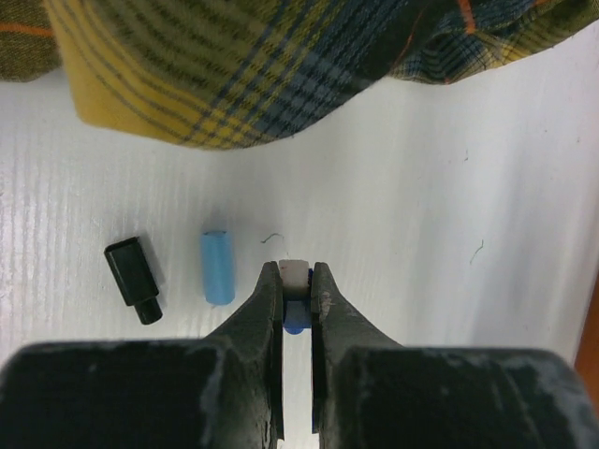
**I wonder if the blue cap seen at 216,266 is further away from the camera than the white-and-blue cap seen at 296,276. Return a boolean.**
True

**I wonder if the spot at 214,162 is further away from the camera than the spot at 543,240. Return a boolean.**
False

**I wonder if the black cap seen at 134,278 is further away from the camera than the spot at 388,183. Return a boolean.**
False

